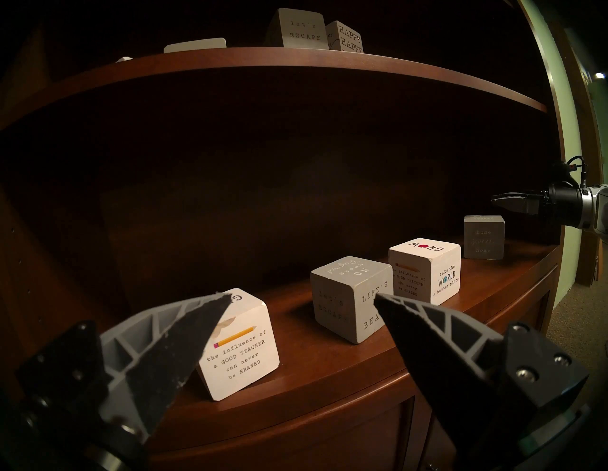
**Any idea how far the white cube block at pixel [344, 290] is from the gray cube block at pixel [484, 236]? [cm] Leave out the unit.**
34.3

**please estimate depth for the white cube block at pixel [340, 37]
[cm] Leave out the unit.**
33.3

